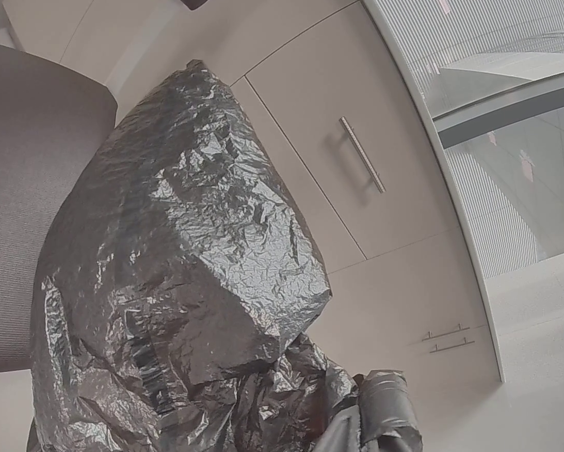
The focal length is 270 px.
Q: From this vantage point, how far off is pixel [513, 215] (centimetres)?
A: Around 84.7 cm.
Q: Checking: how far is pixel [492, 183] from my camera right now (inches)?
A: Around 32.4 in.
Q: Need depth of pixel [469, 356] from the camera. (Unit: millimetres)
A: Around 661 mm.
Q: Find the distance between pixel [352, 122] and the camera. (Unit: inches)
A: Around 17.4 in.
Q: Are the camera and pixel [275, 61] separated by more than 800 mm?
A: Nope.
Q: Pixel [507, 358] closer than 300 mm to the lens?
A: Nope.
